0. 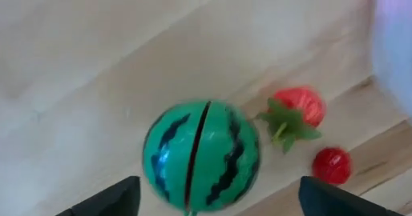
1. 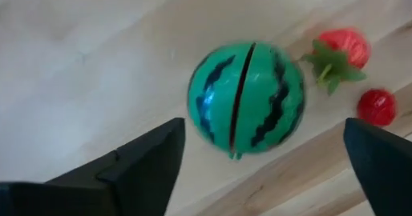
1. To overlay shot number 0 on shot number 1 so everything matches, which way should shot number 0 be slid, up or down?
up
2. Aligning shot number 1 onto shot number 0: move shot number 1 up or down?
down
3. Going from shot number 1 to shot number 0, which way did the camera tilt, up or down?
up
